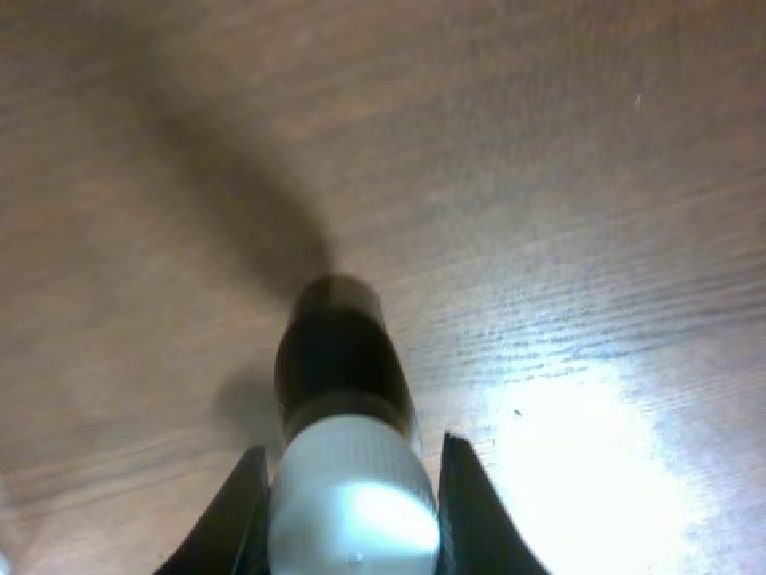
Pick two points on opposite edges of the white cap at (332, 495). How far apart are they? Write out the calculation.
Physical size ≈ 2.5 cm
Opposite edges: (272, 495), (431, 495)
Size in the image = 431 - 272 = 159 px
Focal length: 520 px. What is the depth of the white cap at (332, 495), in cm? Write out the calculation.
Distance = focal length × physical size / size in the image = 520 × 2.5 / 159 = 8.2 cm
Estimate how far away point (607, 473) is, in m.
0.249
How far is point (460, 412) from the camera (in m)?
0.239
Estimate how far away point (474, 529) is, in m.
0.073
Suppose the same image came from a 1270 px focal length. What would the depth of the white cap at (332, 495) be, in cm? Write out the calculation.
Distance = focal length × physical size / size in the image = 1270 × 2.5 / 159 = 20.0 cm
